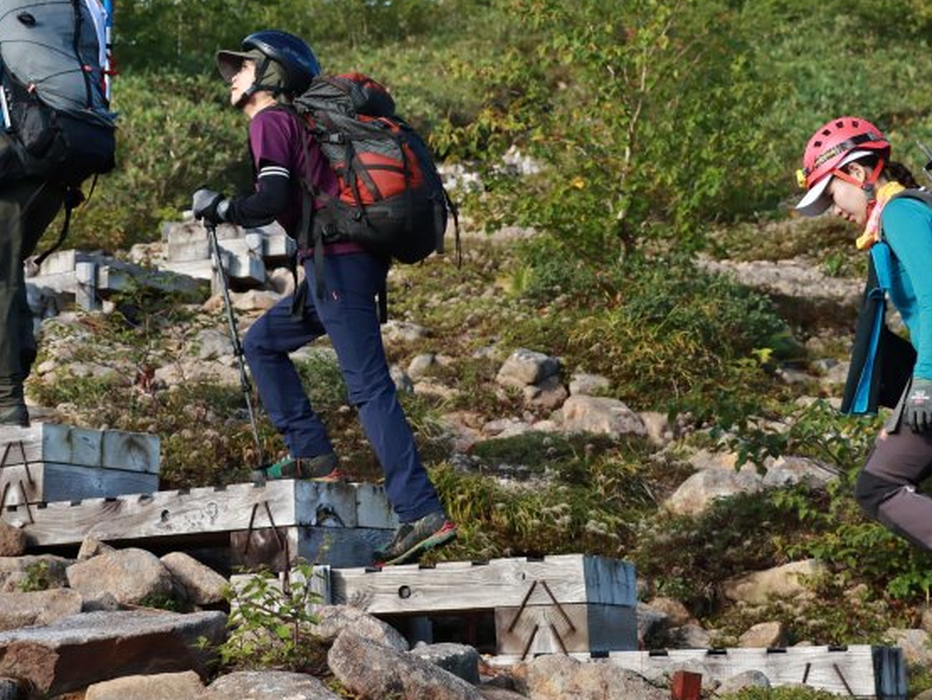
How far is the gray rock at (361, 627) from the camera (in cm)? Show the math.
Opposite edges: (311, 630), (406, 640)
Physical size ~ 28.7 cm
Size in the image = sqrt((406 - 311)**2 + (640 - 630)**2) = 96 px
Focal length ~ 1610 px
Depth = focal length * physical size / size in the image = 1610 * 28.7 / 96 = 481.3 cm
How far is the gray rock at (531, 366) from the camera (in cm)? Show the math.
Opposite edges: (498, 369), (560, 369)
Physical size ~ 36.9 cm
Size in the image = 560 - 498 = 62 px
Depth = focal length * physical size / size in the image = 1610 * 36.9 / 62 = 958.2 cm
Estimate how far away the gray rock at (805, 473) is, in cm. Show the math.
Opposite edges: (763, 475), (839, 476)
Physical size ~ 36.8 cm
Size in the image = sqrt((839 - 763)**2 + (476 - 475)**2) = 76 px
Depth = focal length * physical size / size in the image = 1610 * 36.8 / 76 = 779.6 cm
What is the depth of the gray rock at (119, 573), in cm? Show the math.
Opposite edges: (66, 579), (170, 575)
Physical size ~ 35.9 cm
Size in the image = sqrt((170 - 66)**2 + (579 - 575)**2) = 104 px
Depth = focal length * physical size / size in the image = 1610 * 35.9 / 104 = 555.8 cm
